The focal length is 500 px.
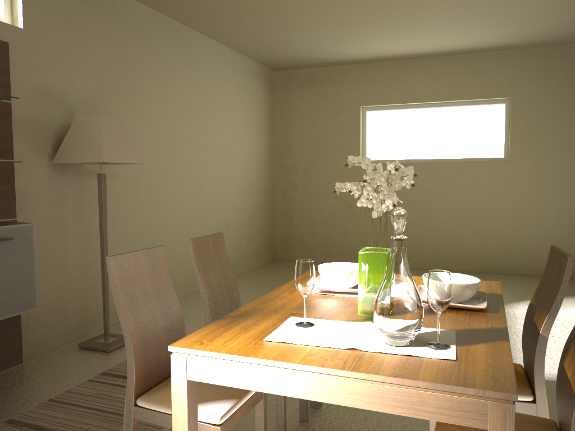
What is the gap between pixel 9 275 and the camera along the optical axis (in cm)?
307

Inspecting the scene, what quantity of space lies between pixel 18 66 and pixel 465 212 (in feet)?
18.5

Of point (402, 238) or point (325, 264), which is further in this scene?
point (325, 264)

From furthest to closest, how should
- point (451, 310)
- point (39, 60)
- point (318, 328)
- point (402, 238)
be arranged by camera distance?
point (39, 60) → point (451, 310) → point (318, 328) → point (402, 238)

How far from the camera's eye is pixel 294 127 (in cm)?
776

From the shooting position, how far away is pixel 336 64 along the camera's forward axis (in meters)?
7.37

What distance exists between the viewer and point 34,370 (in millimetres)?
3439

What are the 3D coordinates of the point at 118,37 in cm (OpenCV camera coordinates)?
(-152, -160, 448)

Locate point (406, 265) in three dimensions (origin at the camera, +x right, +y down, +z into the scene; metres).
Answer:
(0.36, 0.15, 1.53)

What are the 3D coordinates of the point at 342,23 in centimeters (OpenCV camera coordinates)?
(60, -209, 542)

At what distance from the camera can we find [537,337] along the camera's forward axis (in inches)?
76.0

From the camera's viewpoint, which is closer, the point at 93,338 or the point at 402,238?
the point at 402,238

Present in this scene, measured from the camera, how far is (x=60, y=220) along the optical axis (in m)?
3.91

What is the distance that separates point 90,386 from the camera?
3.17 meters

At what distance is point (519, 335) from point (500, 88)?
3783 mm

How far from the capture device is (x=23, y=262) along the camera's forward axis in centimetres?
316

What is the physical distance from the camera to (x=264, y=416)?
210 centimetres

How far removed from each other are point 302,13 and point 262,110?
96.2 inches

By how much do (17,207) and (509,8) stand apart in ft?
15.7

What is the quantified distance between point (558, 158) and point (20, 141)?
20.2 feet

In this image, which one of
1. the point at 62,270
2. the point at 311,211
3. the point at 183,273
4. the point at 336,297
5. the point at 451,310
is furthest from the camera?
the point at 311,211

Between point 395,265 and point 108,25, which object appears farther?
point 108,25

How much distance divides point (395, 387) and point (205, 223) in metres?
4.82
